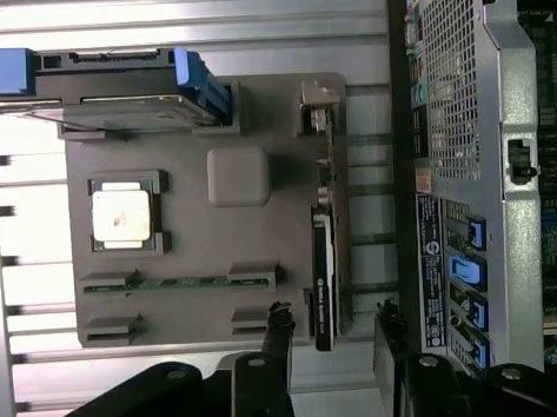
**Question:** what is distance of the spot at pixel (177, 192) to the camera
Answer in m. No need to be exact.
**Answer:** 0.37 m

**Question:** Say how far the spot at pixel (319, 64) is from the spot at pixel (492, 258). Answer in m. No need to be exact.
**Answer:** 0.21 m

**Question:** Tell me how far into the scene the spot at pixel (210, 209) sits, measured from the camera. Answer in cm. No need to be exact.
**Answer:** 37 cm

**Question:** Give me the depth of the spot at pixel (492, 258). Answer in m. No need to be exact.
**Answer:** 0.21 m

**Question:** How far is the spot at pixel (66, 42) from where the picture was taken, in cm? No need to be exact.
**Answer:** 37 cm

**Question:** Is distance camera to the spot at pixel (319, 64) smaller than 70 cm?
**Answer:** yep

